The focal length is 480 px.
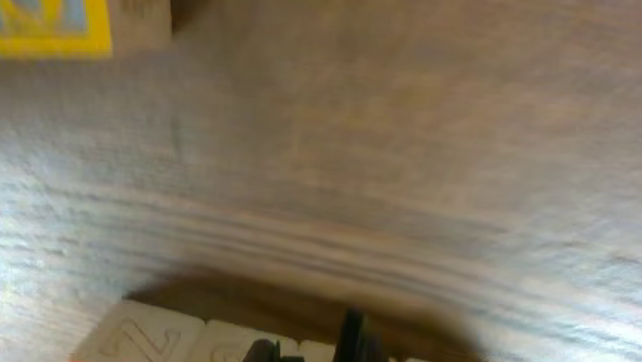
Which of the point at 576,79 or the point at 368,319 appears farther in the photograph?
the point at 368,319

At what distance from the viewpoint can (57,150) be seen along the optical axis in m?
0.130

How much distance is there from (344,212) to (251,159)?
2.8 cm

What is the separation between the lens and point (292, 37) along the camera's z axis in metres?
0.115

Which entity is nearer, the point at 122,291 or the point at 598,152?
the point at 598,152

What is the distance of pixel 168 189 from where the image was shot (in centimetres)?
13.1

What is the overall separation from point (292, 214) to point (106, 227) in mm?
57

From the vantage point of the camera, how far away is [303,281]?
13.7 cm

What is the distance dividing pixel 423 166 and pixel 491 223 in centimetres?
2.3

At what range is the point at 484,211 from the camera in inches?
4.88

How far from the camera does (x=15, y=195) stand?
0.450 feet

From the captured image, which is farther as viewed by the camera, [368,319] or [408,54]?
[368,319]

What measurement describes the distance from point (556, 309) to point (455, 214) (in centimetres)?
3.8

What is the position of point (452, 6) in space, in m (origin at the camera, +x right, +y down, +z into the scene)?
(0.029, -0.039, 0.110)

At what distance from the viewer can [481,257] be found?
0.421 feet

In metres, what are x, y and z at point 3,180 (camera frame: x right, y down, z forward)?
(-0.094, 0.000, 0.136)

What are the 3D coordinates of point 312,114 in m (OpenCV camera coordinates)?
(-0.002, -0.016, 0.120)

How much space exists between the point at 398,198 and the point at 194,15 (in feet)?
0.222

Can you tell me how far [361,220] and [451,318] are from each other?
38 millimetres

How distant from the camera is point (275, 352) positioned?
0.082 metres

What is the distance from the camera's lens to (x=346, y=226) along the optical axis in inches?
5.11
